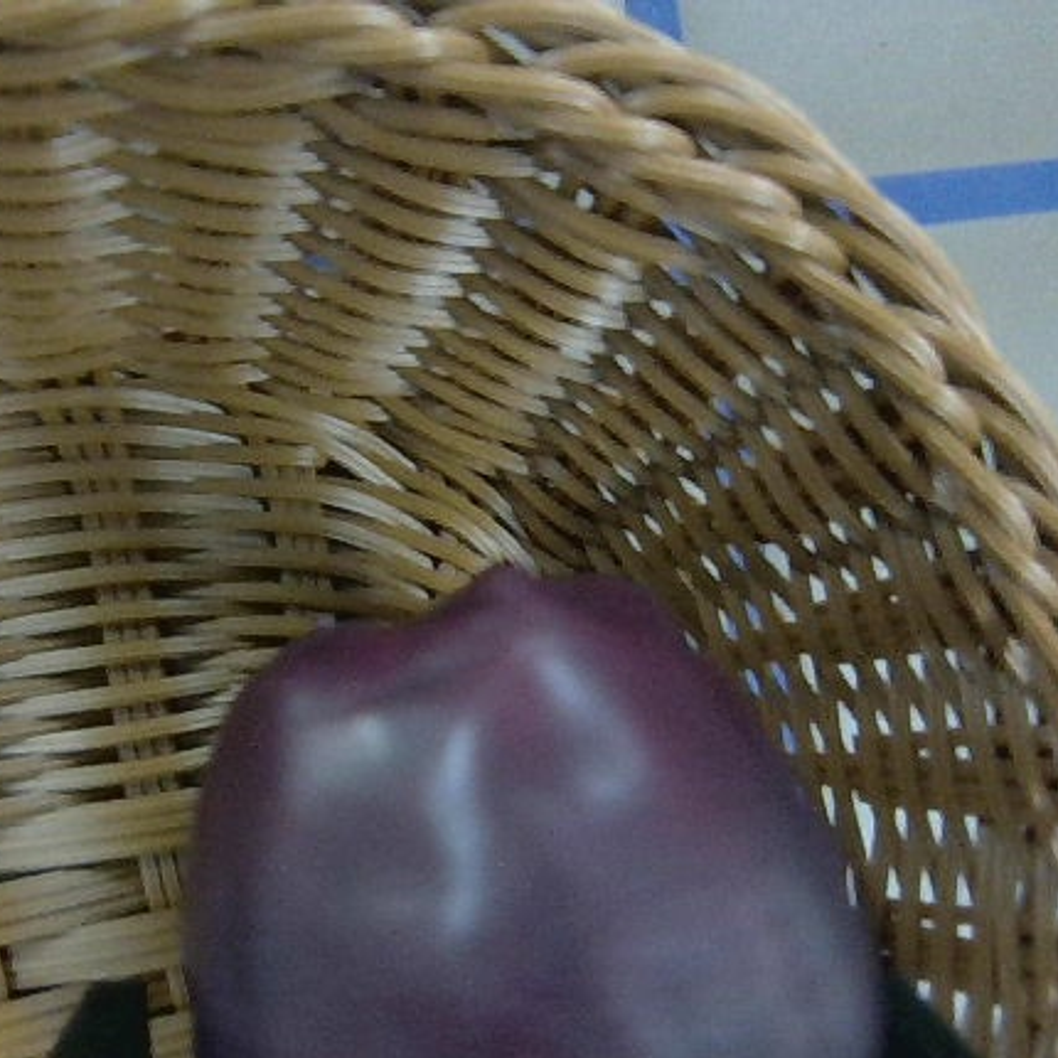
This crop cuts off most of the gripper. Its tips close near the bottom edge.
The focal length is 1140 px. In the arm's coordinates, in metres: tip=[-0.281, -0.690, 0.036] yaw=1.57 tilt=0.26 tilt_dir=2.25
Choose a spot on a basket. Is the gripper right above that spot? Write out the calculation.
Basket: pixel (77, 345)
Spot straight below the gripper: (487, 1010)
Gap right in the picture ≈ -0.057 m
Gap up in the picture ≈ 0.095 m
Picture right, in the arm's axes = (cos(yaw), sin(yaw)) = (cos(1.57), sin(1.57)) = (0.001, 1.000)
Picture up, in the arm's axes = (-sin(yaw), cos(yaw)) = (-1.000, 0.001)
Move = gap right · picture right + gap up · picture up = -0.057 · (0.001, 1.000) + 0.095 · (-1.000, 0.001) = (-0.095, -0.057) m
New position = tip + move = (-0.281, -0.690) + (-0.095, -0.057) = (-0.376, -0.747) m
Length of the move = √((-0.095)² + (-0.057)²) = 0.111 m
Lined up (within 0.02 m)? 0.111 ≥ 0.02, so no
